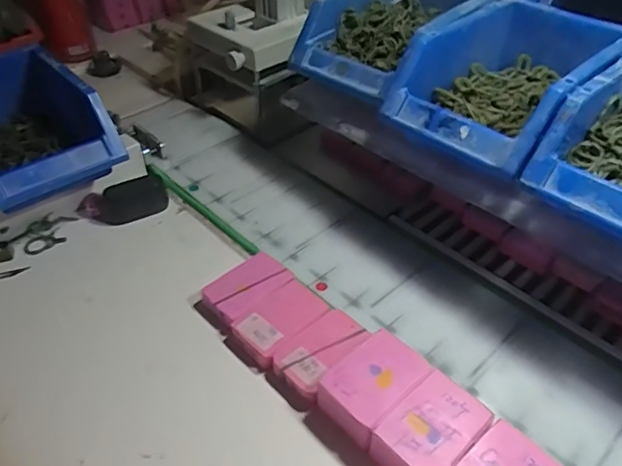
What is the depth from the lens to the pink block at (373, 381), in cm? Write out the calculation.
Edges: (403, 342), (336, 422)
True size across the line of sight ≈ 7.4 cm
Apparent size = √((403 - 336)² + (422 - 342)²) = 104 px
Focal length ≈ 530 px
Depth = focal length · true size / apparent size = 530 · 7.4 / 104 = 37.7 cm
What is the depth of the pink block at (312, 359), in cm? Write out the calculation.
Edges: (346, 313), (280, 393)
True size across the line of sight ≈ 7.7 cm
Apparent size = √((346 - 280)² + (393 - 313)²) = 104 px
Depth = focal length · true size / apparent size = 530 · 7.7 / 104 = 39.2 cm
